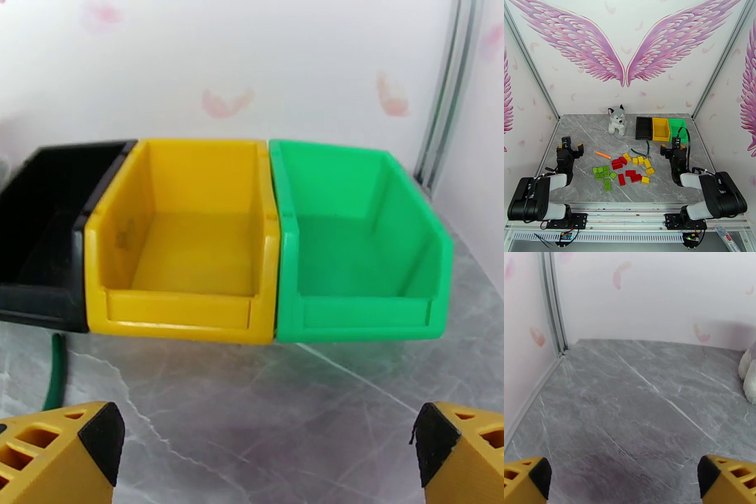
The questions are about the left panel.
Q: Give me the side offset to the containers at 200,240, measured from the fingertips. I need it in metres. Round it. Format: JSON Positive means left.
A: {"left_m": 0.06}
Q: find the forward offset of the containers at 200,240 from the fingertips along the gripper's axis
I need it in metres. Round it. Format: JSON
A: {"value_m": 0.23}
